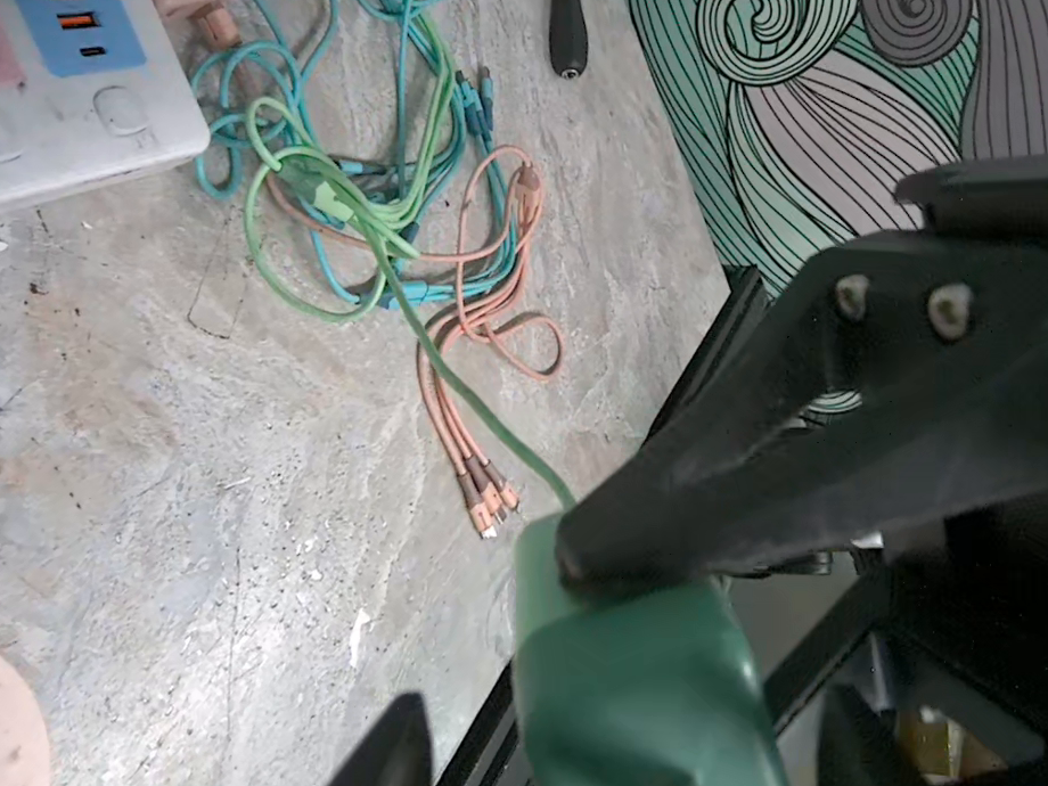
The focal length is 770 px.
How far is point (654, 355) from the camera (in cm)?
61.9
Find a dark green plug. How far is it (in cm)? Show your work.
Pixel: (651, 742)
Opposite edges: (535, 782), (765, 707)
Size in pixels = √((765 − 535)² + (782 − 707)²) = 242 px
Physical size ≈ 2.5 cm
Distance = focal length × physical size / size in pixels = 770 × 2.5 / 242 = 8.0 cm
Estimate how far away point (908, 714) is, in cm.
14.2
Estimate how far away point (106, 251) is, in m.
0.289
